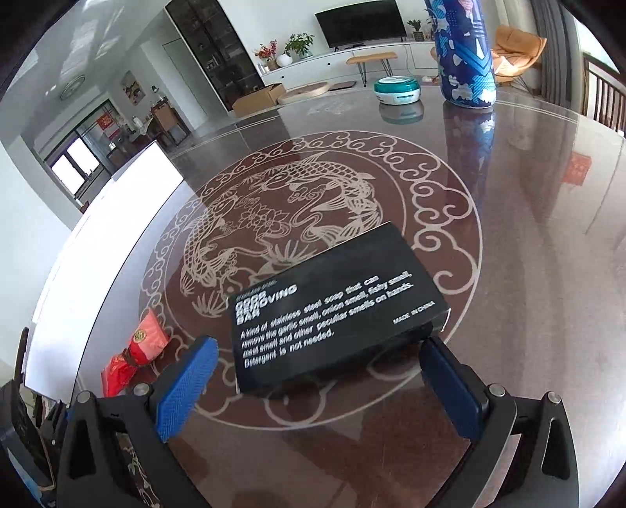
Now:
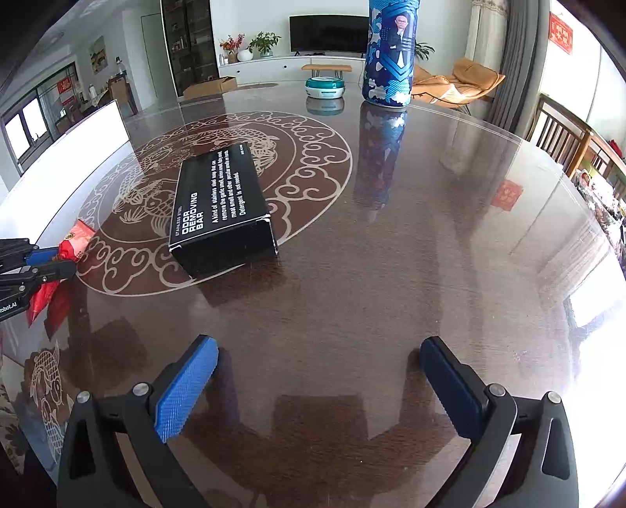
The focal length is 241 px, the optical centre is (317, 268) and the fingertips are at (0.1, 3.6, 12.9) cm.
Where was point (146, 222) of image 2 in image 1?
[227, 320]
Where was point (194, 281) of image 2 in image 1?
[320, 413]
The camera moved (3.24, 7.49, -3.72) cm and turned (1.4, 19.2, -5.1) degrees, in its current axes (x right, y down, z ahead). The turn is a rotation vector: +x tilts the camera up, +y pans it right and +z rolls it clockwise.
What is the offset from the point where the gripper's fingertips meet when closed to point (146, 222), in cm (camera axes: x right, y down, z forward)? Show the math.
In image 1: (227, 320)
Lens distortion: too large to triangulate
Depth ~ 17.2 cm
Right of the camera ~ -15.2 cm
Down from the camera ~ -4.1 cm
From the fingertips = (right, down, depth) - fingertips = (-15.2, -4.1, 17.2) - (0.1, 3.6, 12.9) = (-15.3, -7.7, 4.3) cm
Between the fingers? no
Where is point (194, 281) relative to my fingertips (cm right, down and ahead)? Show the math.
In image 1: (320, 413)
Lens distortion: too large to triangulate
Depth ~ 13.8 cm
Right of the camera ~ -7.7 cm
Down from the camera ~ 0.8 cm
From the fingertips = (right, down, depth) - fingertips = (-7.7, 0.8, 13.8) - (0.1, 3.6, 12.9) = (-7.8, -2.8, 0.9) cm
Between the fingers? no
